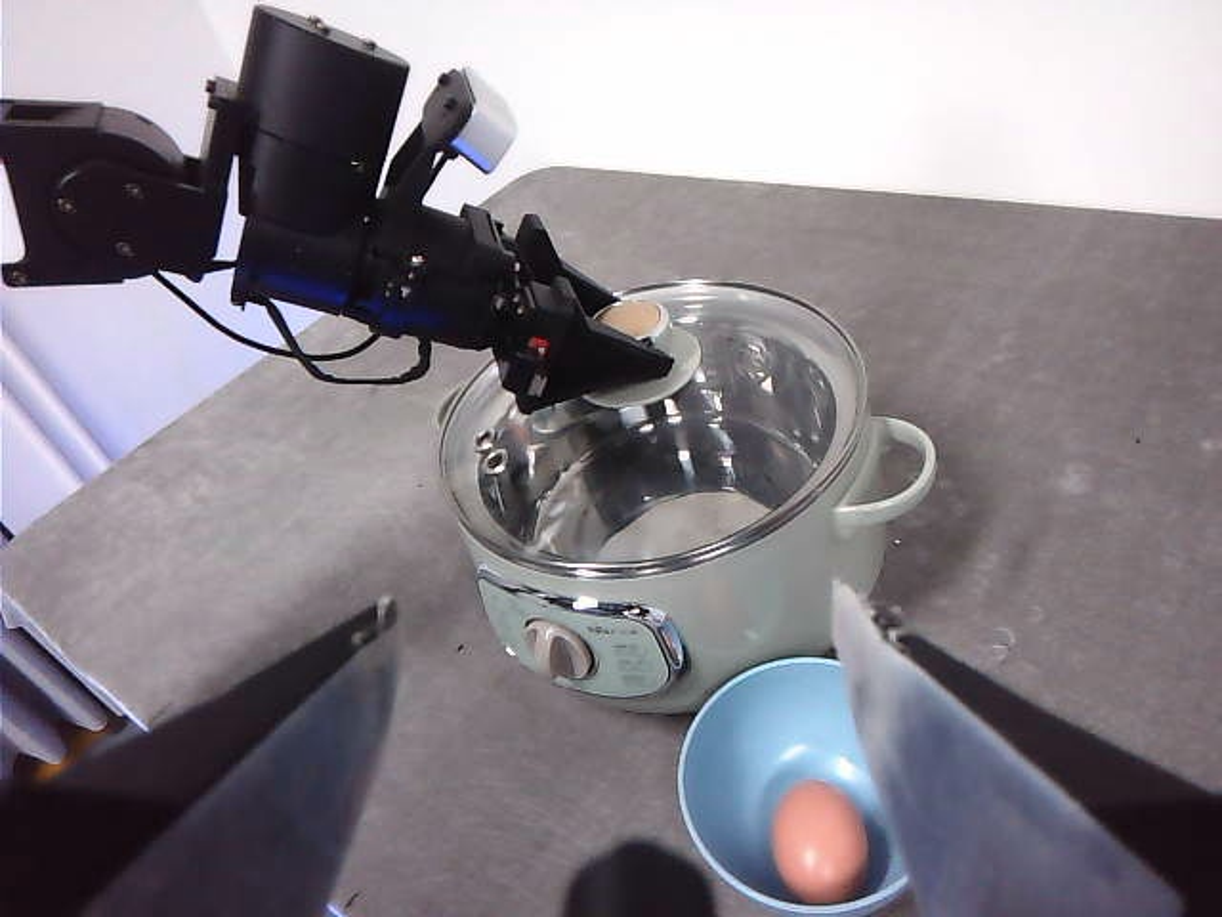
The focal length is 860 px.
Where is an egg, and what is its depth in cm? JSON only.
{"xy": [823, 841], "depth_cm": 38.0}
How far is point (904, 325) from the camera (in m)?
0.696
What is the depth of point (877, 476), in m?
0.433
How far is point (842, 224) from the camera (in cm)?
83.5
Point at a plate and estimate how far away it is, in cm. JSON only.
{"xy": [737, 767], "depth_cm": 42.9}
